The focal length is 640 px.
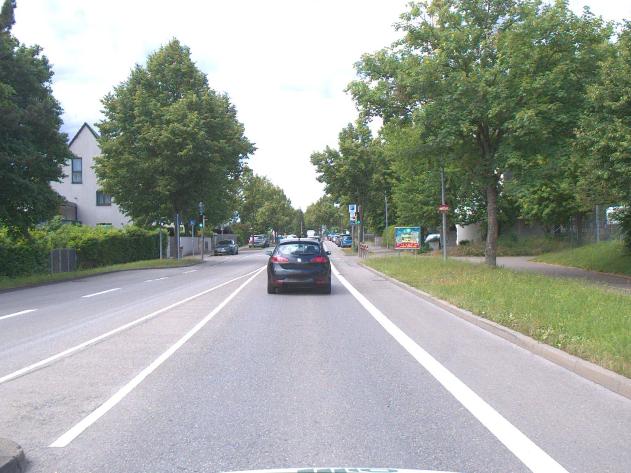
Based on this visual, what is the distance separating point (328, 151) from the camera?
178 feet

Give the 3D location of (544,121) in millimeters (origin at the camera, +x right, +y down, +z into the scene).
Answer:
(7596, -3629, 21164)

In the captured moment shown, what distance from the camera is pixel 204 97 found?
123ft

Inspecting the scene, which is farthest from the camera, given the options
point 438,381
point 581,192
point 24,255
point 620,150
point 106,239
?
point 106,239

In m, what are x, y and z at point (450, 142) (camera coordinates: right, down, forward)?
(4.44, -2.97, 20.98)

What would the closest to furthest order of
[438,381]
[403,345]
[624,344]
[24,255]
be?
[438,381]
[624,344]
[403,345]
[24,255]

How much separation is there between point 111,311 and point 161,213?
2863cm

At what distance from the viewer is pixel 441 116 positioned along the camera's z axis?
2206cm

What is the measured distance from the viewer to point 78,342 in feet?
30.0

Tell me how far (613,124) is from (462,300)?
30.1ft

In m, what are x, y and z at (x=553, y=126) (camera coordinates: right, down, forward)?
(7.90, -3.48, 21.11)

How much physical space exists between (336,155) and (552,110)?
33591 millimetres

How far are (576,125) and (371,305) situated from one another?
38.3 feet

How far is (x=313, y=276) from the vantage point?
15740mm

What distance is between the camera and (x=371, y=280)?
21888 millimetres

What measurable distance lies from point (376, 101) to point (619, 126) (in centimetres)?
849

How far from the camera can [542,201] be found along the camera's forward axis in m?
35.7

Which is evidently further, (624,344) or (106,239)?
(106,239)

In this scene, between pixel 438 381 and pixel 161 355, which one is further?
pixel 161 355

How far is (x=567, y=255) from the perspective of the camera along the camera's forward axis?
110ft

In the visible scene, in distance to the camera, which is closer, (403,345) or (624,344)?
(624,344)

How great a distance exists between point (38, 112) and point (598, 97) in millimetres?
20859

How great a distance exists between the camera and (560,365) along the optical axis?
7.74 metres
